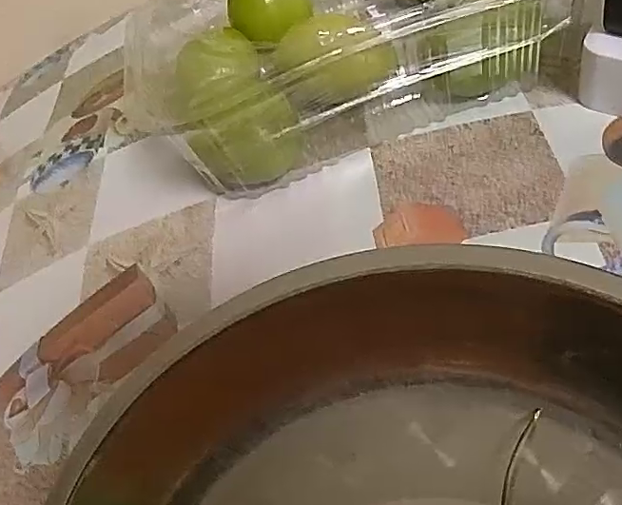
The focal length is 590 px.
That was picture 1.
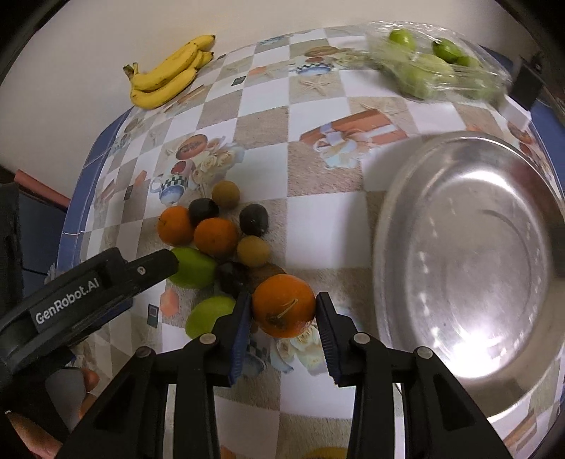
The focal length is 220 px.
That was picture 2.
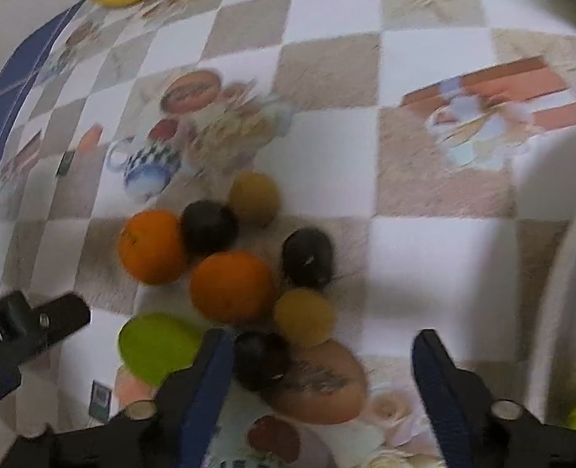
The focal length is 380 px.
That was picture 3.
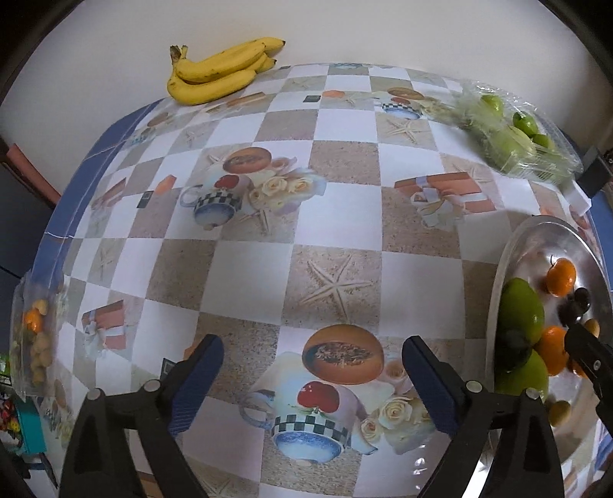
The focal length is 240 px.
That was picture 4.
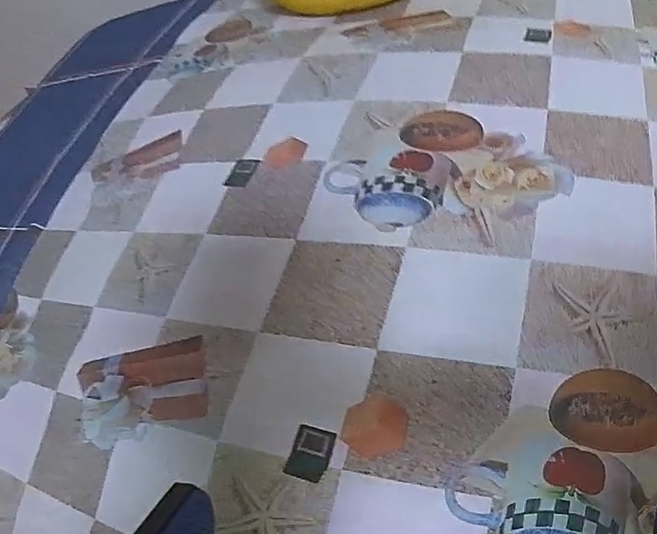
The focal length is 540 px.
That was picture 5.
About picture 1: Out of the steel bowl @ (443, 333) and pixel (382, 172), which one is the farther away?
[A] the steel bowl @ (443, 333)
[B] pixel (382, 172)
[B]
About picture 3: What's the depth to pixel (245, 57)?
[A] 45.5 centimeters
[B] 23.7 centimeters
[B]
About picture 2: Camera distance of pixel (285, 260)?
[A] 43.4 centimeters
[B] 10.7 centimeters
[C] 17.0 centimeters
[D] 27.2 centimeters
[C]
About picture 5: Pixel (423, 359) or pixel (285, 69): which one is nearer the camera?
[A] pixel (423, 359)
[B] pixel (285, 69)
[A]
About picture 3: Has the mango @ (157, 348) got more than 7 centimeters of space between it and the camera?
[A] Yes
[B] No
[A]
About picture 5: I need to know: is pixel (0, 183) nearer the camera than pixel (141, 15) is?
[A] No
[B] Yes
[B]
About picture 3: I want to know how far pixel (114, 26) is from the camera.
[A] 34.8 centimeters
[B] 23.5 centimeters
[A]
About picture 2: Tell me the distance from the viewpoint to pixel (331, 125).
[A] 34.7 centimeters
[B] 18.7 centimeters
[B]
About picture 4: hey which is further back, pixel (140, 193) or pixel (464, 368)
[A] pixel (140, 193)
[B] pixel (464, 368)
[A]
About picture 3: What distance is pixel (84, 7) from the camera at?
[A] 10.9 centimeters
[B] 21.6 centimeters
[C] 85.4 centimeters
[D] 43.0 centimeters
[D]
